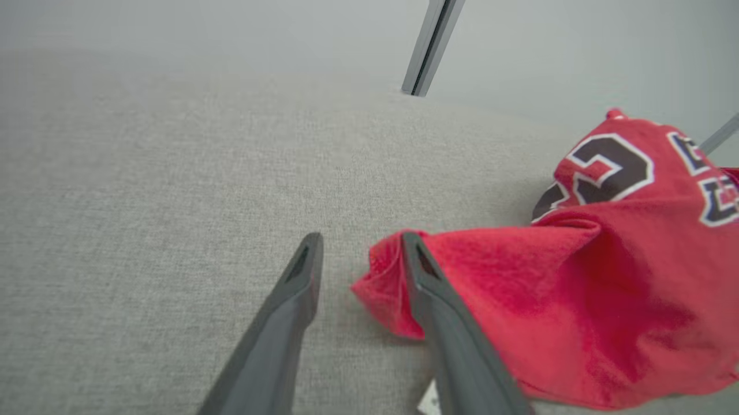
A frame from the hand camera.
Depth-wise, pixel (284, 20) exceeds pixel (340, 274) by fifteen inches.
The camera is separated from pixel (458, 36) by twenty-three inches.
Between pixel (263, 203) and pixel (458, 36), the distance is twenty-five inches.
